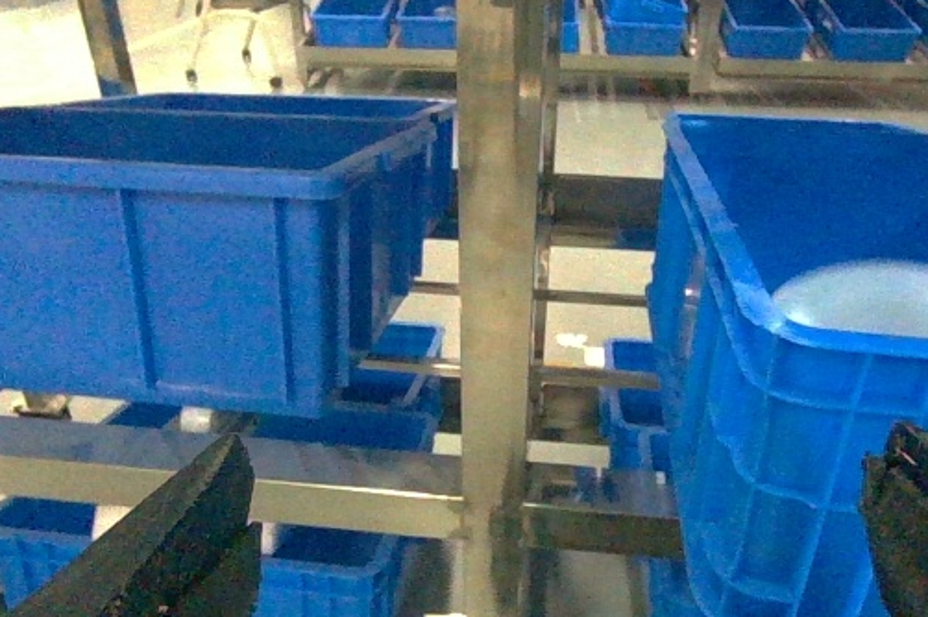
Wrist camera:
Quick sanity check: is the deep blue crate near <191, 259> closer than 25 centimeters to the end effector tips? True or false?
false
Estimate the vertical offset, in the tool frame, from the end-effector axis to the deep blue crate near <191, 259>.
down 15.9 centimeters
